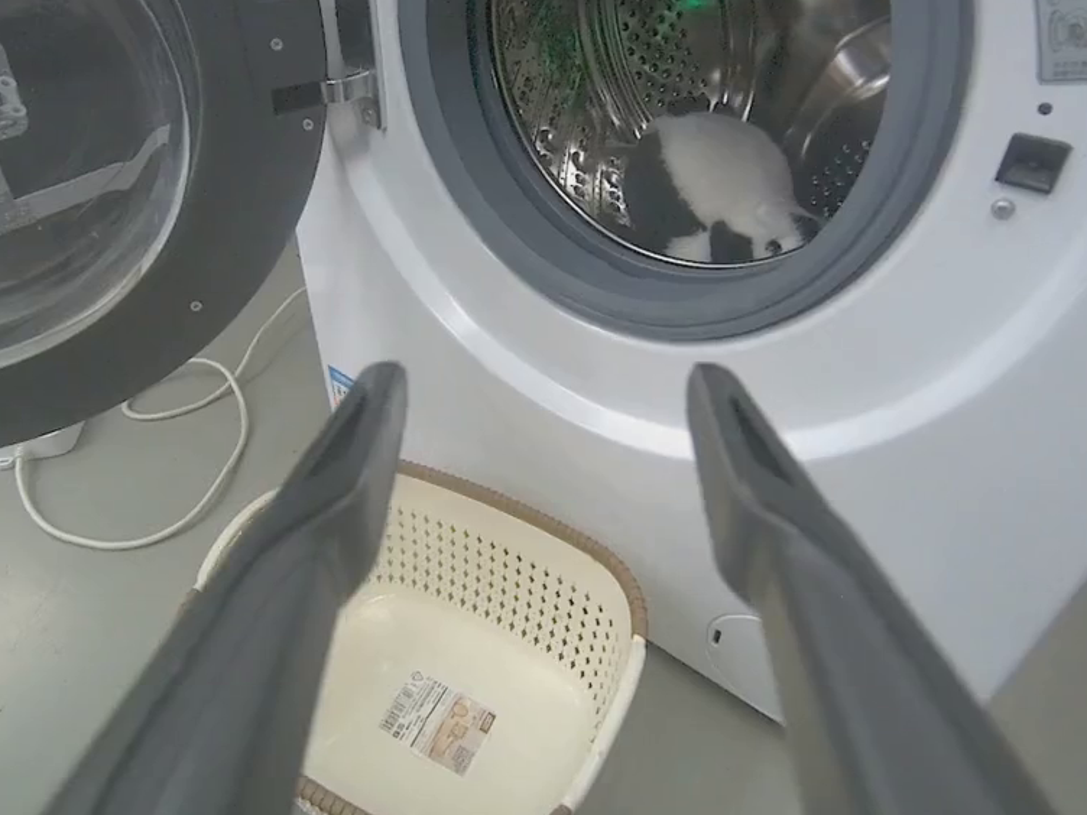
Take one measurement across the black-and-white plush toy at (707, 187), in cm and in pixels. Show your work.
Actual size ~ 14.8 cm
Edges: (622, 187), (791, 187)
Size in the image = 791 - 622 = 169 px
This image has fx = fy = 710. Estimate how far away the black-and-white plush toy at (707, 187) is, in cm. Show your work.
Distance from the camera = focal length * actual size / size in the image = 710 * 14.8 / 169 = 62.2 cm
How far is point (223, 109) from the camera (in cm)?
44.8
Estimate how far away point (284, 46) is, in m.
0.455
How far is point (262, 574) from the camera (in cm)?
7.4
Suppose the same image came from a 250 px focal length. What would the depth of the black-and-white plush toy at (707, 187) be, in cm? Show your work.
Distance from the camera = focal length * actual size / size in the image = 250 * 14.8 / 169 = 21.9 cm
